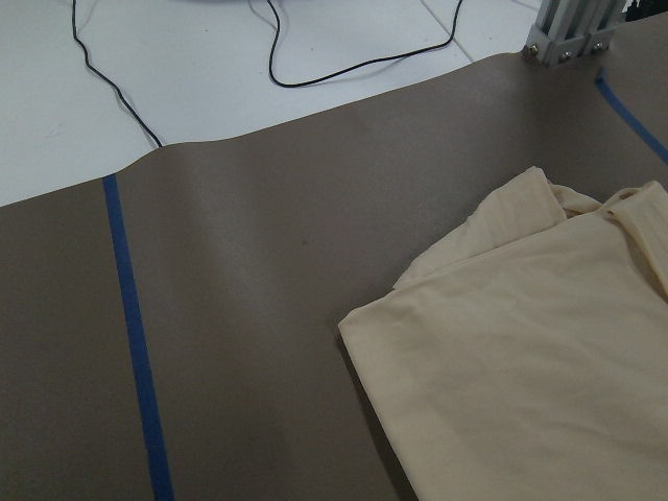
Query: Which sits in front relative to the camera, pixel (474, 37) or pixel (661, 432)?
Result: Pixel (661, 432).
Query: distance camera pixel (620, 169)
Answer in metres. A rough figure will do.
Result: Approximately 0.36 m.
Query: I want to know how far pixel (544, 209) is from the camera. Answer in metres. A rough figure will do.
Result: Approximately 0.33 m.
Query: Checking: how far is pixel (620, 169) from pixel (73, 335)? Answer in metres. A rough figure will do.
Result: Approximately 0.39 m.
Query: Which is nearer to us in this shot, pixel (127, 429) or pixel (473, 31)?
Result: Pixel (127, 429).
